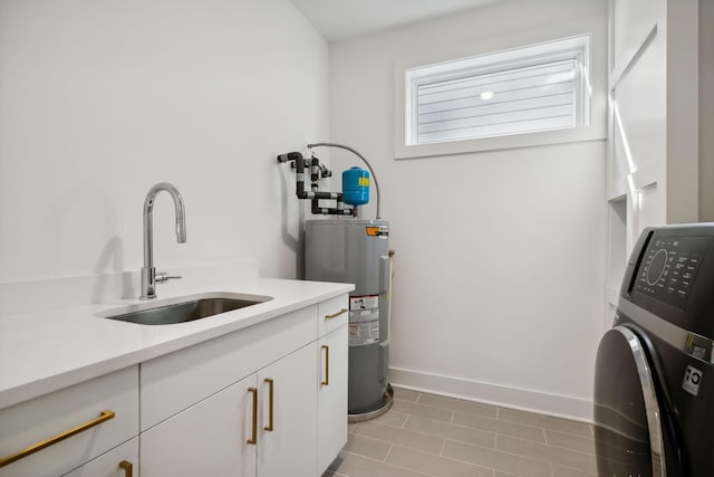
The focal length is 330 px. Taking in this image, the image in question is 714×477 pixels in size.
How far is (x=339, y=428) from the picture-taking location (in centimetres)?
153

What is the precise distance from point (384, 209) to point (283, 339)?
5.27 ft

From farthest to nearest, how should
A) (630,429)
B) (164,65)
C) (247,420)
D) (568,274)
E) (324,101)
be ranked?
(324,101), (568,274), (164,65), (247,420), (630,429)

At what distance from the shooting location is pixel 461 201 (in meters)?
2.36

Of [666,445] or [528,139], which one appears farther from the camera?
[528,139]

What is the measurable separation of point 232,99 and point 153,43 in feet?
1.48

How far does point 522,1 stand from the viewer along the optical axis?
7.23ft

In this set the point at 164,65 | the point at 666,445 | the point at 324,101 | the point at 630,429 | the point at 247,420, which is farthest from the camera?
the point at 324,101

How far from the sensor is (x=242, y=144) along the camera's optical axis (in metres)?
1.84

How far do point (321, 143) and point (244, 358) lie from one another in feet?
5.99

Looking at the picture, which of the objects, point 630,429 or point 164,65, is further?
point 164,65

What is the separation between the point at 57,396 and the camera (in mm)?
555

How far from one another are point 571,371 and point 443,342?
2.60ft

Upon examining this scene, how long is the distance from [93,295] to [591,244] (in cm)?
252

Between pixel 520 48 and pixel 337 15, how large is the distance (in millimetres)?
1289

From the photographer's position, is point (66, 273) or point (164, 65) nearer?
point (66, 273)

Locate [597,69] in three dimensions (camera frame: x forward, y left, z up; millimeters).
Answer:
(2027, -1460, 1023)

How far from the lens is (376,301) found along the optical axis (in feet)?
6.86

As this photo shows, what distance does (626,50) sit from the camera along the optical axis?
1.63 metres

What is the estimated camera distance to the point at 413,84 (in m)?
2.62

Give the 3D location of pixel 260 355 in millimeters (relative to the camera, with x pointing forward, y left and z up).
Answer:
(1044, 302, -366)

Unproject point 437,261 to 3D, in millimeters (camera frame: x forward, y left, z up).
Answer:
(2428, -588, -170)

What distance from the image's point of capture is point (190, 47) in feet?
4.99
